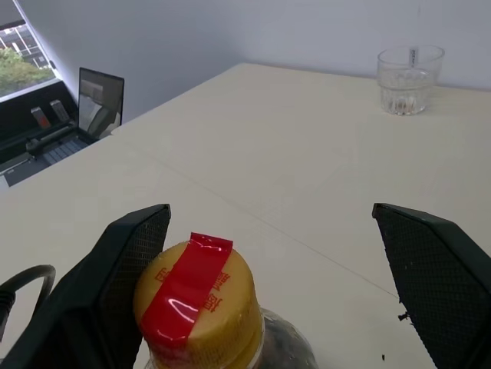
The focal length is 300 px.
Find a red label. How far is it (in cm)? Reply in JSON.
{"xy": [169, 318], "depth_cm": 6.2}
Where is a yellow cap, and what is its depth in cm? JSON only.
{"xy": [225, 336], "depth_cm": 6.3}
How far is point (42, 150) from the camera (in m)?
0.944
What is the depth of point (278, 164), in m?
0.410
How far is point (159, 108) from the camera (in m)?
0.677
